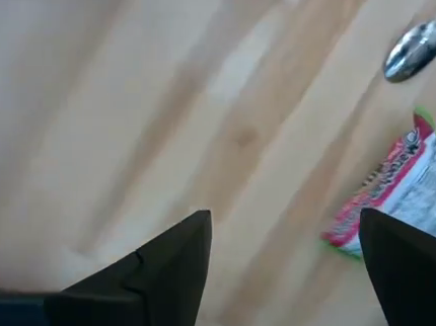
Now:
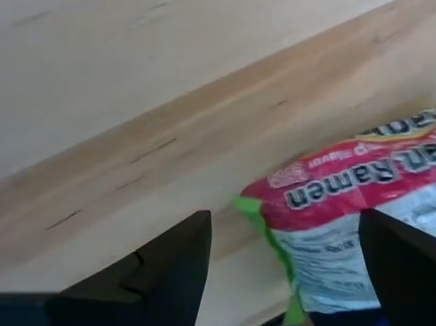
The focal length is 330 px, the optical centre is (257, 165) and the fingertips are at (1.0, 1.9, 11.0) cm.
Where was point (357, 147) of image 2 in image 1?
[353, 198]
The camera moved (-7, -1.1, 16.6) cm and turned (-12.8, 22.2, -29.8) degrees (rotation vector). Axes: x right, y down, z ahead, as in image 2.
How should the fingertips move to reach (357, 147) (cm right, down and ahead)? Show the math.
Match in image 1: (353, 198)
Lens distortion: small
Corrected for the turn = (353, 198) rotated by (12.8, -22.2, 29.8) degrees = (218, 136)
Disparity in x = 218 - 357 = -139 px
Pixels from centre = 218 - 257 = -39 px
Depth = (focal length × move right - pixels from centre × move ahead) / disparity = (330 × (-7) - (-39) × 16.6) / (-139) = (-2310 - (-647.4)) / (-139) = -1662.6 / (-139) = 12.0 cm
Right of the camera = (x - centre x) × depth / focal length = (357 - 257) × 12.0 / 330 = 3.6 cm
Down from the camera = (y - centre y) × depth / focal length = (147 - 165) × 12.0 / 330 = -0.7 cm
Offset = (right, down, depth) - fingertips = (3.6, -0.7, 12.0) - (1.0, 1.9, 11.0) = (2.6, -2.6, 1.0) cm
If I closed now, would that point be between the fingertips? no
